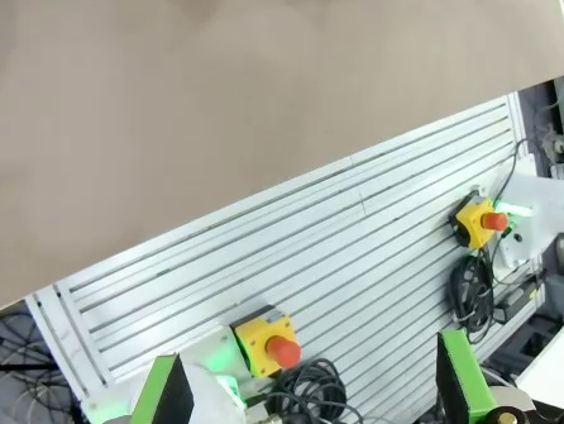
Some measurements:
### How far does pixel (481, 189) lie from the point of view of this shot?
Around 0.91 m

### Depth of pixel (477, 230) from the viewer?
Around 0.83 m

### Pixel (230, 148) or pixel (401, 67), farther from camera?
Pixel (401, 67)

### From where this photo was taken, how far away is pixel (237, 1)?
Around 0.47 m

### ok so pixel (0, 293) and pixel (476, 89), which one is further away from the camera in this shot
Pixel (476, 89)

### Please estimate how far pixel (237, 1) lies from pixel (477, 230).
Around 0.62 m

